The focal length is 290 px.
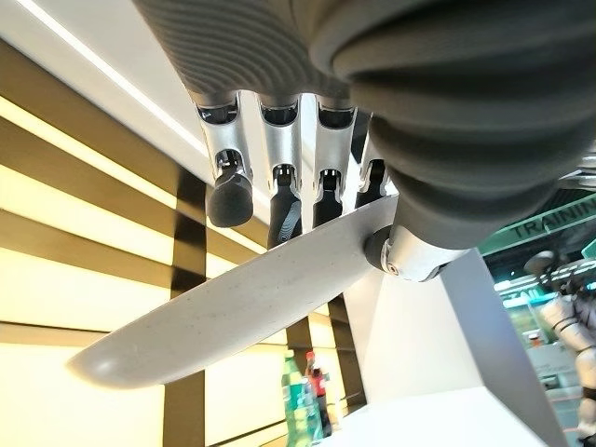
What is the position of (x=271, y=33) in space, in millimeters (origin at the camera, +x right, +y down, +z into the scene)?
(-8, -52, 74)

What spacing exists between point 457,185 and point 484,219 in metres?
0.016

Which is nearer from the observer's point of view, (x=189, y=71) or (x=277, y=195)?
(x=189, y=71)

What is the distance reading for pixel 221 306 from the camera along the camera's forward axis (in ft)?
0.360

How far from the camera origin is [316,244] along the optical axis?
0.398ft

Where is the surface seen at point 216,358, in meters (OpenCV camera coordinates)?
(-0.035, 0.048, 0.118)

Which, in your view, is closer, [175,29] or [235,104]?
[175,29]

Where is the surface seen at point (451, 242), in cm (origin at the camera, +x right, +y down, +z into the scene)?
(4.2, 0.1, 8.3)

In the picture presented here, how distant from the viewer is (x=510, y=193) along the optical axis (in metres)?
0.067

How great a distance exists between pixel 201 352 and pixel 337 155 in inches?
4.35

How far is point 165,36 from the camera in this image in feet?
0.260

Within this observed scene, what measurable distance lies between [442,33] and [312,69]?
0.148 feet

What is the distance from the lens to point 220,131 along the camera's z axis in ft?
0.433

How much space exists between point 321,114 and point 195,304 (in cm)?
10.1

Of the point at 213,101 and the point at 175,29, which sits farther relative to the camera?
the point at 213,101

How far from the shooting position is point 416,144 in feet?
0.204

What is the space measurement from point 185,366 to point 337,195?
0.108m

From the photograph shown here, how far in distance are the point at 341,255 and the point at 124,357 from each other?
0.093 m

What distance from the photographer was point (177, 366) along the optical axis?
0.113m

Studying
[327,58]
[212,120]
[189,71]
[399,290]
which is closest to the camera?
[327,58]

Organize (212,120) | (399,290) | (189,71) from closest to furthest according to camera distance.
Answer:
(189,71)
(212,120)
(399,290)

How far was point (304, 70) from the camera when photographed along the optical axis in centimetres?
8.5

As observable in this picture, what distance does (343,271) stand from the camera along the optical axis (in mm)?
132
